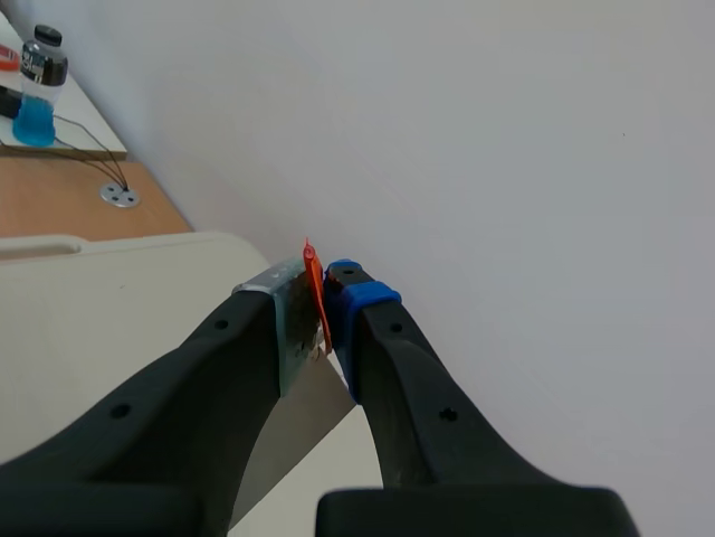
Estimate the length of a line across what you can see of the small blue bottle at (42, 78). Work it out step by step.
Real span ~ 22.8 cm
Edges: (34, 146), (49, 27)
Apparent span = sqrt((49 - 34)**2 + (146 - 27)**2) = 120 px
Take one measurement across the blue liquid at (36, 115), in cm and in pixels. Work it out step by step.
Real span ~ 9.2 cm
Edges: (31, 145), (40, 99)
Apparent span = sqrt((40 - 31)**2 + (145 - 99)**2) = 47 px
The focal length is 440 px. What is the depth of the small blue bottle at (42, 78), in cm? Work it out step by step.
Distance from the camera = focal length * real span / apparent span = 440 * 22.8 / 120 = 83.6 cm
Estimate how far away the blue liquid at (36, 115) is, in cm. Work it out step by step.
Distance from the camera = focal length * real span / apparent span = 440 * 9.2 / 47 = 86.1 cm
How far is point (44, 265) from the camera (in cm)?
43.1
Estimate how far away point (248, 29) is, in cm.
74.4
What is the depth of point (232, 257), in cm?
58.8
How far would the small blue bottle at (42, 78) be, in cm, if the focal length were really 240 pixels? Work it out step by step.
Distance from the camera = focal length * real span / apparent span = 240 * 22.8 / 120 = 45.6 cm
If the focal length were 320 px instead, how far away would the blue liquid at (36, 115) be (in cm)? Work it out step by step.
Distance from the camera = focal length * real span / apparent span = 320 * 9.2 / 47 = 62.6 cm
